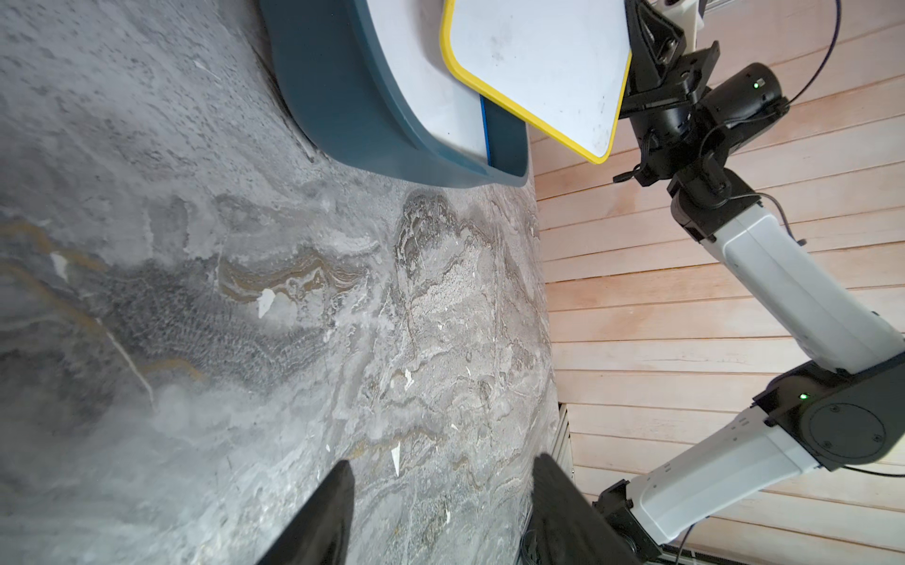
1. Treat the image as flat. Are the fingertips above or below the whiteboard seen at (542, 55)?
below
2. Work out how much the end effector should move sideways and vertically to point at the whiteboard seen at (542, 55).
right by 2.6 inches; up by 4.9 inches
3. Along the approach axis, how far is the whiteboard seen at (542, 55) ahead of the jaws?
7.8 inches
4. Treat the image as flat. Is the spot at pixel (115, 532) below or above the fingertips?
below
